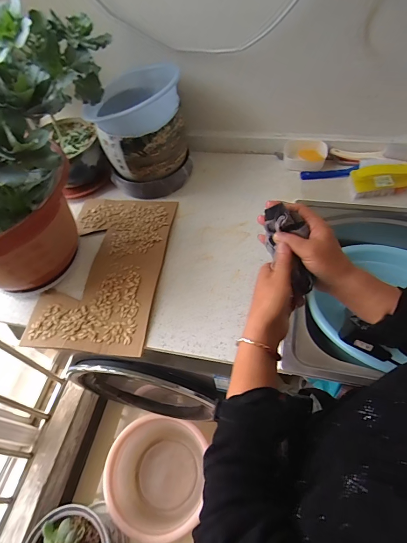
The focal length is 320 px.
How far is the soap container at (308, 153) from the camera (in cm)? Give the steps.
Edge pixels: (283, 155), (327, 155)
Real span: about 11.5 cm
Span in pixels = 327 - 283 = 44 px
Distance from the camera = focal length * real span / span in pixels = 320 * 11.5 / 44 = 83.6 cm
